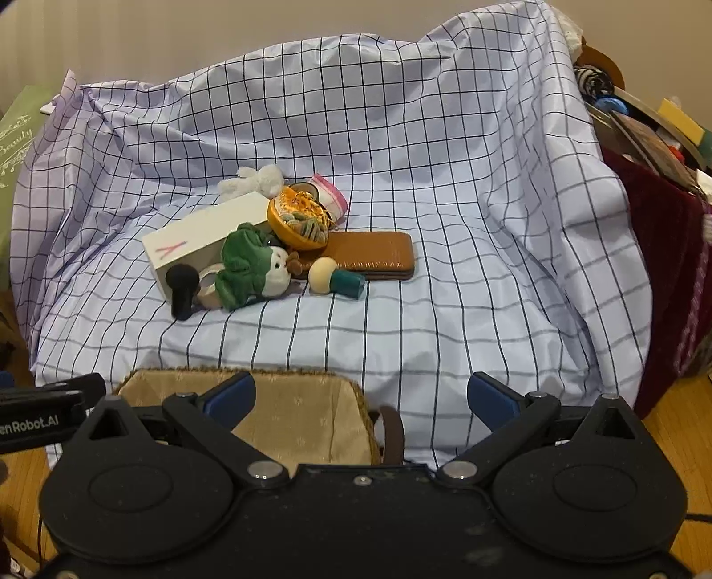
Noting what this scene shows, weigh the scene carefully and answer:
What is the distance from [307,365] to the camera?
29.6 cm

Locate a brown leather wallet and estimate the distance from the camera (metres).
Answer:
[374, 256], 0.379 metres

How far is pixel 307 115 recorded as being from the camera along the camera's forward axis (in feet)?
1.649

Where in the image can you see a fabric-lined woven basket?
(294, 414)

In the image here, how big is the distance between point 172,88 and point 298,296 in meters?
0.493

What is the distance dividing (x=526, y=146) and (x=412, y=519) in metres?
0.476

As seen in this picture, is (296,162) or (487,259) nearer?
(487,259)

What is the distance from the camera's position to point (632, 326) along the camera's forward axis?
241 mm

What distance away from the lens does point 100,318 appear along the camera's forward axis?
1.059 ft

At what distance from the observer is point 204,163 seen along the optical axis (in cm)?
52.3

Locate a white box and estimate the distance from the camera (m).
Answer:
(205, 236), 0.354 m

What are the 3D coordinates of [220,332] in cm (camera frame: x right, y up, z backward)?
(-14.3, -3.7, -30.4)

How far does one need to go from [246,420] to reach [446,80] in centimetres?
55.8

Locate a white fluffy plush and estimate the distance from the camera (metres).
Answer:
(256, 181), 0.506 metres

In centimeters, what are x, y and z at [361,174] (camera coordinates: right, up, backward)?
(-0.8, 21.3, -56.6)

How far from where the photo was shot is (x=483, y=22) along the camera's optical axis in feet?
1.327

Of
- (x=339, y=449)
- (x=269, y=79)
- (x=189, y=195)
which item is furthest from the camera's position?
(x=189, y=195)

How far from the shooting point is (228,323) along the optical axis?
30.9cm

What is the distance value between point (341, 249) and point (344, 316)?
0.100 metres

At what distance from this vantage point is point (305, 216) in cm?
34.2
